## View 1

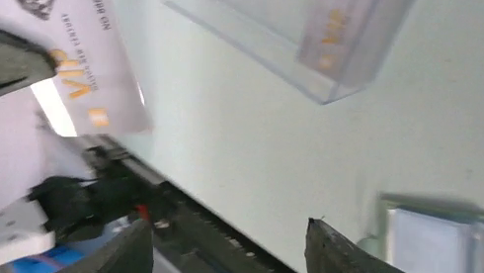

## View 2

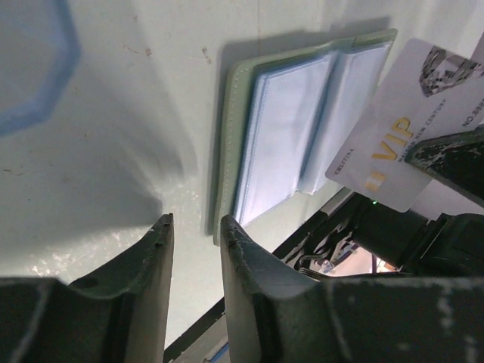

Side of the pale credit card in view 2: right.
